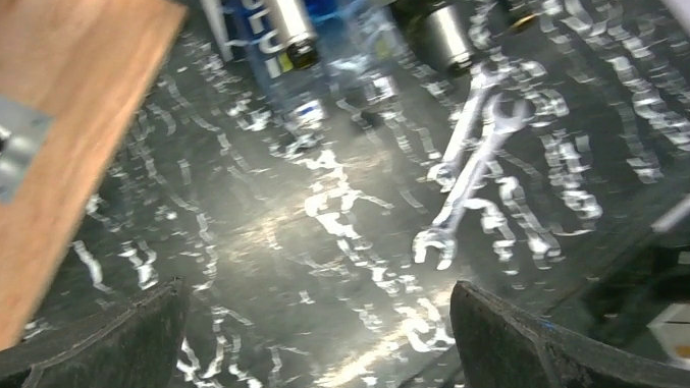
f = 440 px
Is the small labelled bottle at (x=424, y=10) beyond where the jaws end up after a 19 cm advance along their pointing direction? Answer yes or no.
Yes.
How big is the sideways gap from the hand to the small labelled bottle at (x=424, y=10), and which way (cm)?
Right: 10.9 cm.
